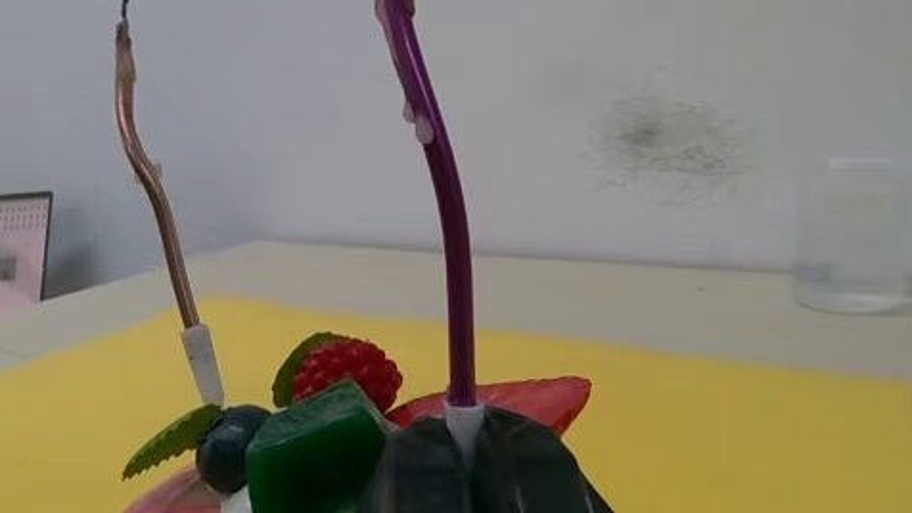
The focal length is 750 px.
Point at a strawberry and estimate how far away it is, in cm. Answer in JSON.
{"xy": [326, 358], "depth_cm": 13.6}
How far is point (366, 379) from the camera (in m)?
0.135
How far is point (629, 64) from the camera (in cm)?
61.9
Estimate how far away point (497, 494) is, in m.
0.077
